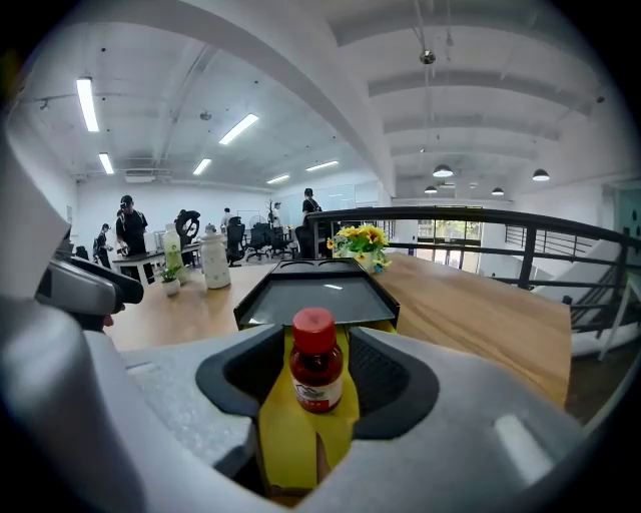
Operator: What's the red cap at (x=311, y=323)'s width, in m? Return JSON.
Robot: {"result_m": 0.028}
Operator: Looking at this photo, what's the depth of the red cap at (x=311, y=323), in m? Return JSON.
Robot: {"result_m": 0.098}
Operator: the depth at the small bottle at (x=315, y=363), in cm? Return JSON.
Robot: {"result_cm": 9.2}
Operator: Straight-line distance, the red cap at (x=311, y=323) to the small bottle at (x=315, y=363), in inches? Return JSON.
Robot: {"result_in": 1.2}
